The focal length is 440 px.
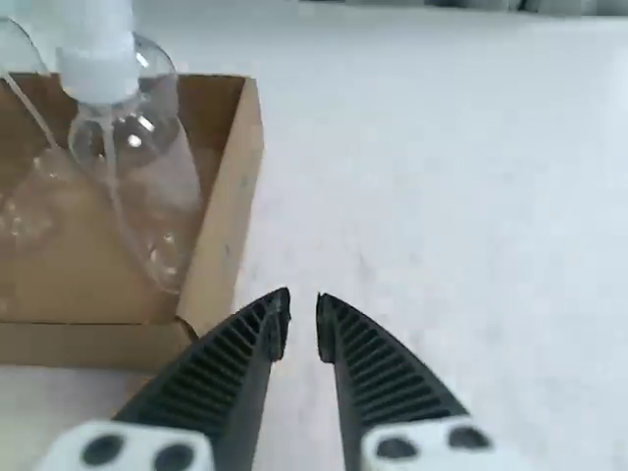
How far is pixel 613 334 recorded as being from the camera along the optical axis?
214mm

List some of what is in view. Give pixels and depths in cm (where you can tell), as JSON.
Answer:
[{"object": "box wall", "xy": [222, 216], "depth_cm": 21.4}, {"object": "bottle", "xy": [127, 167]}]

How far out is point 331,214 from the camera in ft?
0.857

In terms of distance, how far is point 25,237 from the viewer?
0.876ft

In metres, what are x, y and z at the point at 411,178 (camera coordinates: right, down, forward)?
(0.056, -0.036, 0.278)

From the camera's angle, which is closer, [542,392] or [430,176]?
[542,392]

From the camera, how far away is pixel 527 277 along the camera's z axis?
9.15 inches

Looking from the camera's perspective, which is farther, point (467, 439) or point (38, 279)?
point (38, 279)

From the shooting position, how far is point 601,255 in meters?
0.242

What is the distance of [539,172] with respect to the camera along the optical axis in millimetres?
281

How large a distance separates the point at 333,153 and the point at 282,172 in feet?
0.120

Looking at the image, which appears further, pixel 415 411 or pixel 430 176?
pixel 430 176

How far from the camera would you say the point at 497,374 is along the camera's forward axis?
0.665 feet

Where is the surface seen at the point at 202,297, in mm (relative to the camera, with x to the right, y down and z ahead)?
(-50, 26, 184)

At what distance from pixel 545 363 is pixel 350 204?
13.1 cm

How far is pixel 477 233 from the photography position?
251mm

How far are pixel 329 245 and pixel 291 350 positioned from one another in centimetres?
6.3

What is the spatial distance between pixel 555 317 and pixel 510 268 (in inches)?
1.27
